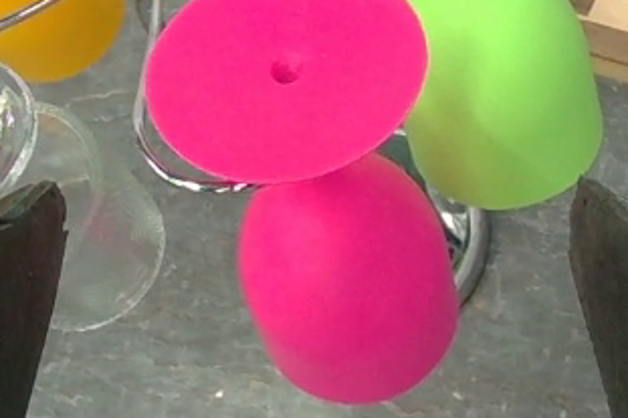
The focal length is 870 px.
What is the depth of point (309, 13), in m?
0.243
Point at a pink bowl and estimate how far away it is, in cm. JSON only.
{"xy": [340, 251], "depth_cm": 27.9}
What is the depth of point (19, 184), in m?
0.256
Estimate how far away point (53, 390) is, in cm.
58.1
